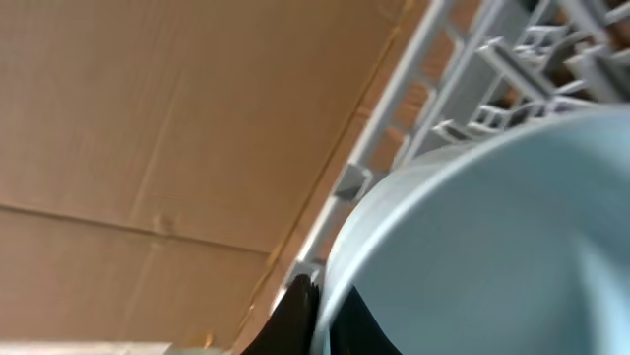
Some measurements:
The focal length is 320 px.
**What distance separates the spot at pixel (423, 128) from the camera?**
Looks like 10.0 in.

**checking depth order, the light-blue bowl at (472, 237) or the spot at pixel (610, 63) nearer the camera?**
The light-blue bowl at (472, 237) is the nearer one.

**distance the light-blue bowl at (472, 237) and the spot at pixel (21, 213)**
Around 17.9 in.

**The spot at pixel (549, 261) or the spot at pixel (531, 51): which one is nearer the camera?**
The nearer one is the spot at pixel (549, 261).

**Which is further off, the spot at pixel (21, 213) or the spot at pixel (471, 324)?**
The spot at pixel (21, 213) is deeper.

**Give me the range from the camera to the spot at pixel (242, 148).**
Maybe 16.3 in.

